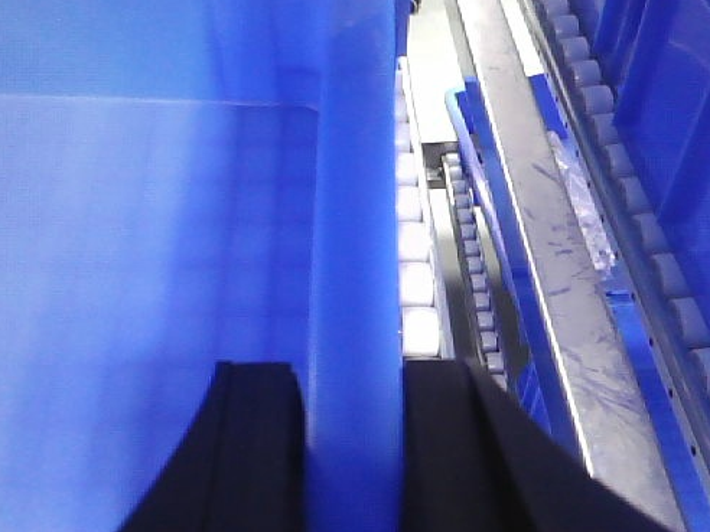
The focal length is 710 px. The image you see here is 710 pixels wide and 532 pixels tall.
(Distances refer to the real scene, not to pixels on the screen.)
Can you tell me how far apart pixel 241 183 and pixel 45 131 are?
0.098 m

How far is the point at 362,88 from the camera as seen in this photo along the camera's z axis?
166mm

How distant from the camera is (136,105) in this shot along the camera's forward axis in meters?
0.336

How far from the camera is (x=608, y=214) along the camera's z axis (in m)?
0.495

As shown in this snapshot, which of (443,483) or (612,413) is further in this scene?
(612,413)

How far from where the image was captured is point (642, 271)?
47.8 cm

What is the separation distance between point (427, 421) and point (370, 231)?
2.00 inches

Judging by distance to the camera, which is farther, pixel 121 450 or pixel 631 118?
pixel 631 118

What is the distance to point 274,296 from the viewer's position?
30.1 cm

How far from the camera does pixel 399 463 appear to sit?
0.323ft

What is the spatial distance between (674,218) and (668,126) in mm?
58

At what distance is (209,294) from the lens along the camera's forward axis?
0.981 feet

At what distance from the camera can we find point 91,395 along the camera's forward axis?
277mm

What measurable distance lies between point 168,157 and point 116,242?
0.046 meters

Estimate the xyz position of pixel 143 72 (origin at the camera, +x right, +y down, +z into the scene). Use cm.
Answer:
(-9.7, -8.9, 32.2)

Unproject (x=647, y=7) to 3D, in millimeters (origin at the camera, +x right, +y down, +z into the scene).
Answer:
(179, -159, 435)

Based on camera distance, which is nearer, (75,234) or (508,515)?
(508,515)

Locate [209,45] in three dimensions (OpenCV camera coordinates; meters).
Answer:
(-0.063, -0.096, 0.304)

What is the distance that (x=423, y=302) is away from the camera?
1.460ft

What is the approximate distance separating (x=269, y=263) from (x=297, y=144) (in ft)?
0.205

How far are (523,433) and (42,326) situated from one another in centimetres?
24.8

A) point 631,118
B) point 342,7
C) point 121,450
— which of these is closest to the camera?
point 342,7

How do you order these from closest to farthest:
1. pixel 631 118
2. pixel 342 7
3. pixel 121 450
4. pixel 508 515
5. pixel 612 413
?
pixel 508 515, pixel 342 7, pixel 121 450, pixel 612 413, pixel 631 118
